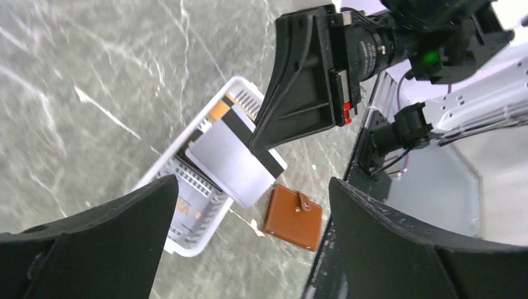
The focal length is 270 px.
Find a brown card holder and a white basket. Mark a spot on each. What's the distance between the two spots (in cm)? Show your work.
Brown card holder: pixel (294, 216), depth ≈ 44.1 cm
White basket: pixel (187, 246), depth ≈ 32.3 cm
Offset across the image ≈ 14.2 cm
Depth offset = 44.1 − 32.3 = 11.8 cm
Distance = √(offset across the image² + depth offset²) = √(14.2² + 11.8²) = 18.5 cm
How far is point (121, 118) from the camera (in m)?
0.354
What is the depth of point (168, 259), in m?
0.332
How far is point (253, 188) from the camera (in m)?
0.245
